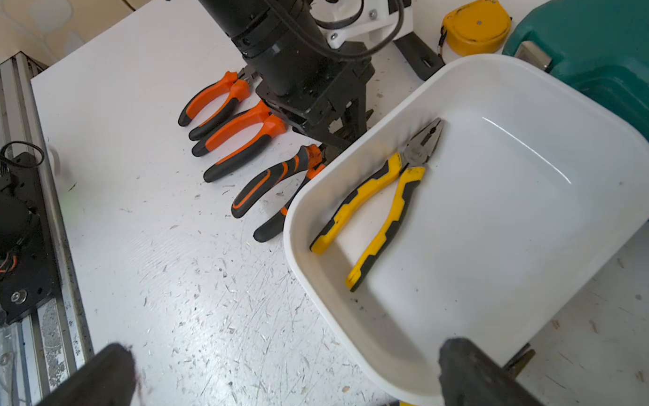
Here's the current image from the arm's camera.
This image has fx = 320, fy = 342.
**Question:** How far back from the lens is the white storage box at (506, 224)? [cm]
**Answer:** 29.7 centimeters, roughly.

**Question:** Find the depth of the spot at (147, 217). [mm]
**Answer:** Depth: 328 millimeters.

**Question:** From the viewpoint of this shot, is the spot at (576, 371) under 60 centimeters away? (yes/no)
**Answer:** Yes

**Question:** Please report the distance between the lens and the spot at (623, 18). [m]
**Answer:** Looks like 0.293 meters.

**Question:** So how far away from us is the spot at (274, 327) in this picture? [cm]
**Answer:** The camera is 28.3 centimeters from the spot at (274, 327).

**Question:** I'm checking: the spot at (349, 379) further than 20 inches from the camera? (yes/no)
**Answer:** No

